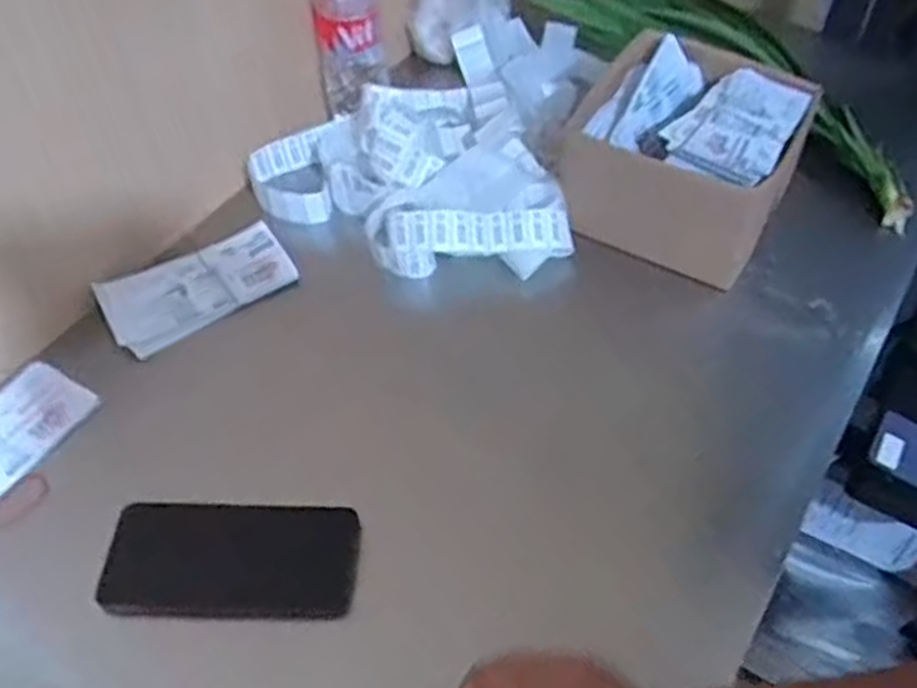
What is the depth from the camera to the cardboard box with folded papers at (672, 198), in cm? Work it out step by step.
Edge pixels: (570, 115), (781, 197)
Actual size parallel to the image plane ≈ 21.0 cm
Apparent size = √((781 − 570)² + (197 − 115)²) = 226 px
Focal length ≈ 870 px
Depth = focal length × actual size / apparent size = 870 × 21.0 / 226 = 80.8 cm
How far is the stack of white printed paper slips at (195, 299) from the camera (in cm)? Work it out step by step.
Edge pixels: (108, 328), (279, 241)
Actual size parallel to the image plane ≈ 16.5 cm
Apparent size = √((279 − 108)² + (328 − 241)²) = 192 px
Depth = focal length × actual size / apparent size = 870 × 16.5 / 192 = 74.8 cm
